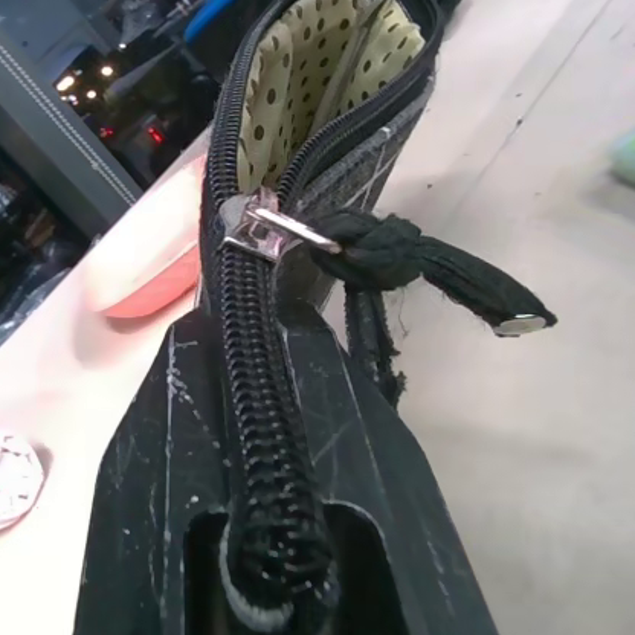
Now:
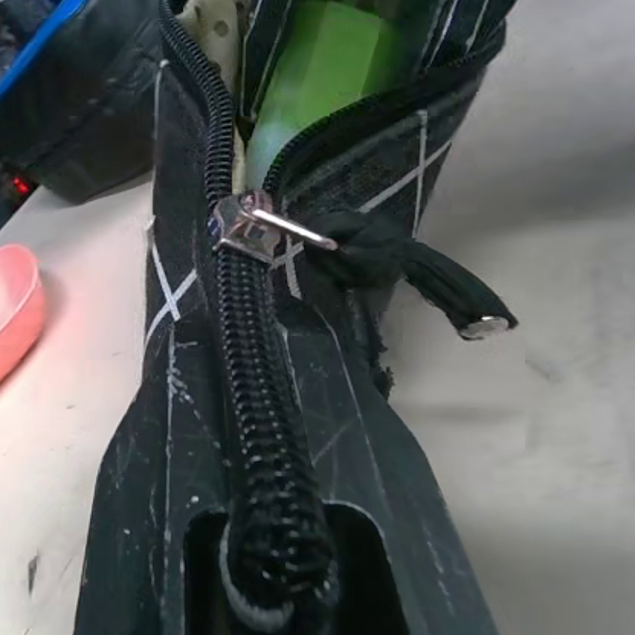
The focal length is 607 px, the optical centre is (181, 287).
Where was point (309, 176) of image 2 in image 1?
on the gripper
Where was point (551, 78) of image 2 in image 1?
out of view
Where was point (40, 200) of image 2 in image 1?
hidden
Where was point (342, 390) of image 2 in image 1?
on the gripper
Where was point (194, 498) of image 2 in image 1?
on the gripper
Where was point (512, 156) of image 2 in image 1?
out of view
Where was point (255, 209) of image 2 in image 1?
moved
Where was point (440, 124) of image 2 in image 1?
on the gripper
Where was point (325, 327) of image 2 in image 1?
on the gripper
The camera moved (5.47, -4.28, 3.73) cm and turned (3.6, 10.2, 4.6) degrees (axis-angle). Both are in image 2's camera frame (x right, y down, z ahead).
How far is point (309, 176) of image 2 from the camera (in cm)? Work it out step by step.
In image 1: it moves with the camera, so can't triangulate
Depth ≈ 9.6 cm
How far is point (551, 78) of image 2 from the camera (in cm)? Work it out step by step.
In image 1: out of view, so can't triangulate
Depth ≈ 21.4 cm
